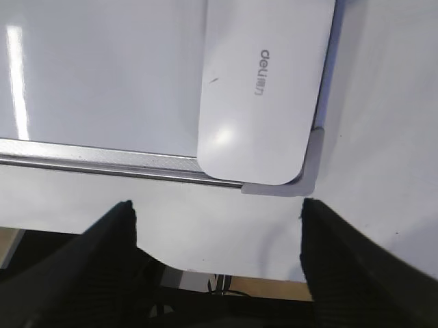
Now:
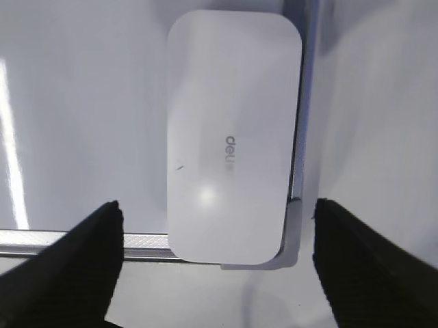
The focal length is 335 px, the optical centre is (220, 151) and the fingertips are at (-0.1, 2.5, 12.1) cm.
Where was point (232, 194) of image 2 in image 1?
[261, 111]
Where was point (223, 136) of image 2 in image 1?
[259, 49]
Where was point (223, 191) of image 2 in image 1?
[252, 109]
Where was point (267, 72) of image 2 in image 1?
out of view
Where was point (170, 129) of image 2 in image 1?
[207, 41]
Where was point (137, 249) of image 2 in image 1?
[163, 169]
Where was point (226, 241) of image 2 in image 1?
[251, 158]
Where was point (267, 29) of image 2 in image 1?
out of view
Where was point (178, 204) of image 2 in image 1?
[209, 117]
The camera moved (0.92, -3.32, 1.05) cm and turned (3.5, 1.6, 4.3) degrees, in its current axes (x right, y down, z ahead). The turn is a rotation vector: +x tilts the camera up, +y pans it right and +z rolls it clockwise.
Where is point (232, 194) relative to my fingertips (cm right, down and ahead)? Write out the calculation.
In image 1: (261, 111)
Lens distortion: small
Corrected for the turn = (261, 111) rotated by (-3.5, -1.6, -4.3) degrees = (249, 129)
Shift in y = 129 − 194 = -65 px
Pixels from centre = 129 − 151 = -22 px
Depth = (focal length × move down − pixels from centre × move ahead) ÷ shift = (335 × (-3.32) − (-22) × 1.05) ÷ (-65) = (-1112.2 − (-23.1)) ÷ (-65) = -1089.1 ÷ (-65) = 16.8 cm
Right of the camera = (x − centre x) × depth ÷ focal length = (232 − 220) × 16.8 ÷ 335 = 0.6 cm
Down from the camera = (y − centre y) × depth ÷ focal length = (194 − 151) × 16.8 ÷ 335 = 2.2 cm
From the fingertips = (right, down, depth) − fingertips = (0.6, 2.2, 16.8) − (-0.1, 2.5, 12.1) = (0.7, -0.3, 4.7) cm
If I closed now, would that point be between the fingertips? no
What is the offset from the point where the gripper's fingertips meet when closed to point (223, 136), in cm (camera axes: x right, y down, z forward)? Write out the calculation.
In image 1: (259, 49)
Lens distortion: small
Corrected for the turn = (259, 49) rotated by (-3.5, -1.6, -4.3) degrees = (242, 69)
Shift in y = 69 − 136 = -67 px
Pixels from centre = 69 − 151 = -82 px
Depth = (focal length × move down − pixels from centre × move ahead) ÷ shift = (335 × (-3.32) − (-82) × 1.05) ÷ (-67) = (-1112.2 − (-86.1)) ÷ (-67) = -1026.1 ÷ (-67) = 15.3 cm
Right of the camera = (x − centre x) × depth ÷ focal length = (223 − 220) × 15.3 ÷ 335 = 0.1 cm
Down from the camera = (y − centre y) × depth ÷ focal length = (136 − 151) × 15.3 ÷ 335 = -0.7 cm
From the fingertips = (right, down, depth) − fingertips = (0.1, -0.7, 15.3) − (-0.1, 2.5, 12.1) = (0.2, -3.2, 3.2) cm
If I closed now, would that point be between the fingertips? no
